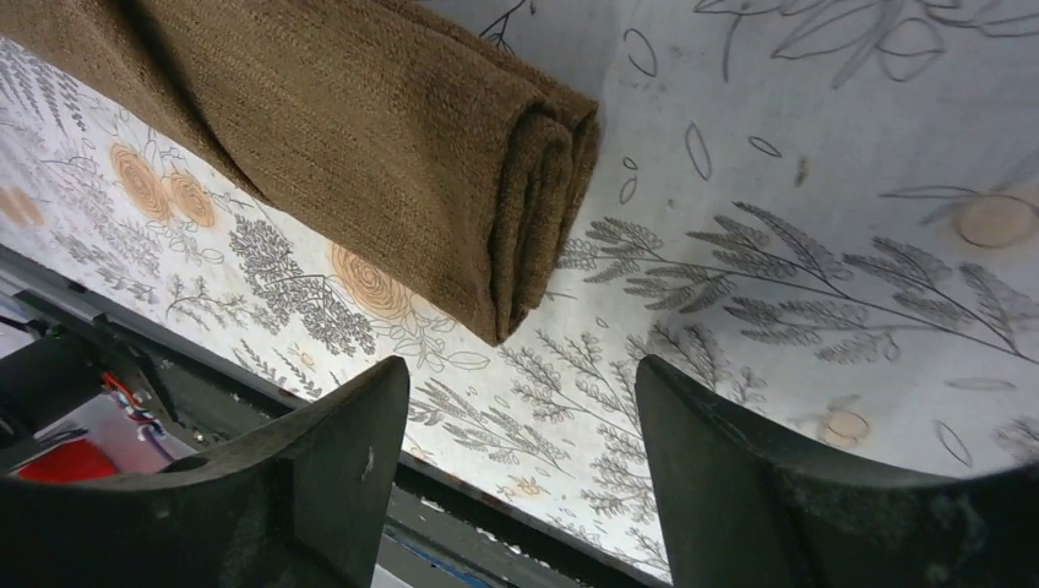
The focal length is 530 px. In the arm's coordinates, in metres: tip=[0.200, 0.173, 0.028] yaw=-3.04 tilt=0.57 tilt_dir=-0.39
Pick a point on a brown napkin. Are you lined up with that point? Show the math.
Brown napkin: at (369, 119)
Spot straight below the gripper: (559, 320)
Error right in the picture ≈ -0.039 m
Error up in the picture ≈ 0.064 m
Picture right, in the arm's axes = (cos(yaw), sin(yaw)) = (cos(-3.04), sin(-3.04)) = (-0.995, -0.101)
Picture up, in the arm's axes = (-sin(yaw), cos(yaw)) = (0.101, -0.995)
Move = error right × picture right + error up × picture up = -0.039 × (-0.995, -0.101) + 0.064 × (0.101, -0.995) = (0.045, -0.060) m
Goal = tip + move = (0.200, 0.173) + (0.045, -0.060) = (0.245, 0.113) m
Distance to move = √(0.045² + (-0.060)²) = 0.075 m
Lined up (within 0.02 m)? 0.075 ≥ 0.02, so no
